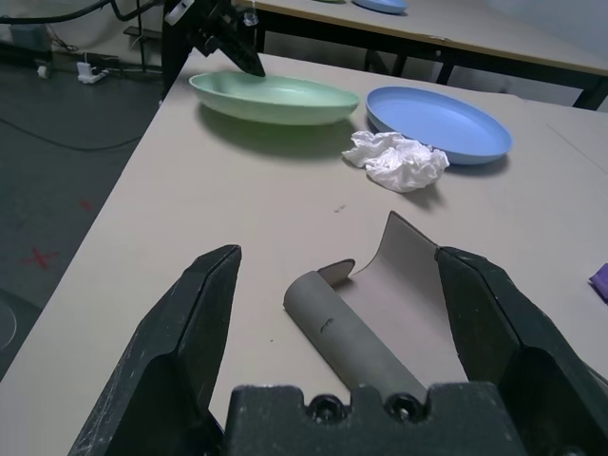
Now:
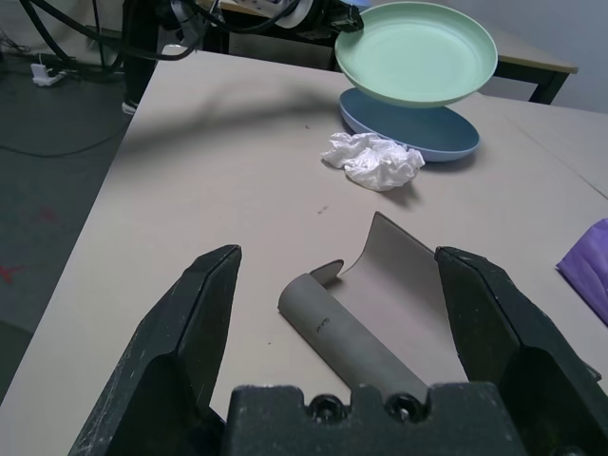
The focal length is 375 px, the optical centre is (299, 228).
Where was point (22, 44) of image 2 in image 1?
[70, 43]
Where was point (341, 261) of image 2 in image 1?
[352, 261]
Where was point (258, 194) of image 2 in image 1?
[275, 190]
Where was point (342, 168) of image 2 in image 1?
[363, 167]
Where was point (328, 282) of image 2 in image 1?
[337, 282]
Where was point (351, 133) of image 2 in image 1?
[375, 132]
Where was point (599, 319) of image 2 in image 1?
out of view
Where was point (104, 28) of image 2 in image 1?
[146, 29]
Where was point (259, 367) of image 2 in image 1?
[259, 363]
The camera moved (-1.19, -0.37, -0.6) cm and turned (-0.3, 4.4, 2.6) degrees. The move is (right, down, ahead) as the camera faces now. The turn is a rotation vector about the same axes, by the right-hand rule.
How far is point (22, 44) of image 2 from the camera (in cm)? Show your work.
Same point in image 1: (70, 43)
Lens distortion: small
Corrected for the turn = (70, 43) rotated by (0.3, -4.4, -2.6) degrees = (19, 42)
Disparity in x = 19 − 22 = -3 px, too small to triangulate
Depth ≈ 196.9 cm
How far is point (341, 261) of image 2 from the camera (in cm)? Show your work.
Same point in image 1: (352, 261)
Lens distortion: small
Corrected for the turn = (352, 261) rotated by (0.3, -4.4, -2.6) degrees = (324, 257)
Disparity in x = 324 − 341 = -17 px
Pixels from centre = 324 − 299 = 25 px
Depth = (focal length × move right − pixels from centre × move ahead) ÷ disparity = (375 × (-1.19) − 25 × (-0.6)) ÷ (-17) = (-446.25 − (-15)) ÷ (-17) = -431.25 ÷ (-17) = 25.4 cm
